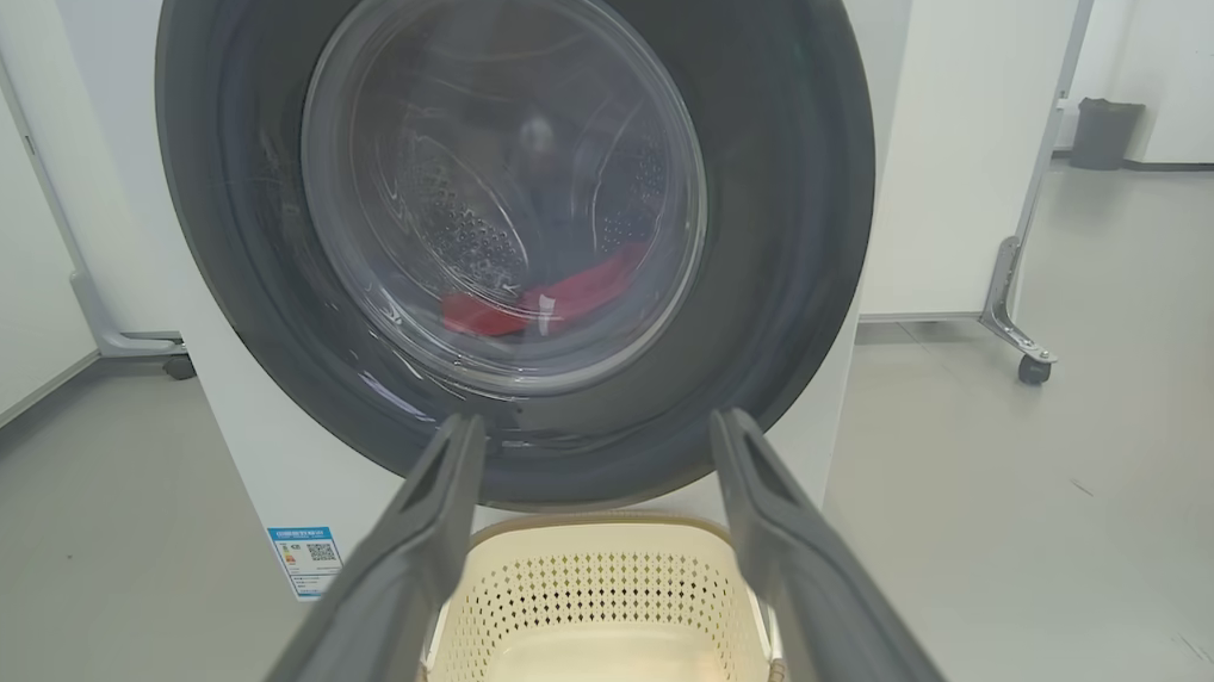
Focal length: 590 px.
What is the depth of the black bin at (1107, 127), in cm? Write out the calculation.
Actual size ~ 25.5 cm
Edges: (1099, 169), (1112, 103)
Size in the image = sqrt((1112 - 1099)**2 + (169 - 103)**2) = 67 px
Depth = focal length * actual size / size in the image = 590 * 25.5 / 67 = 224.6 cm
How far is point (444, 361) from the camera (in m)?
0.48
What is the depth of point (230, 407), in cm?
49.5
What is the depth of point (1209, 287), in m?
1.38
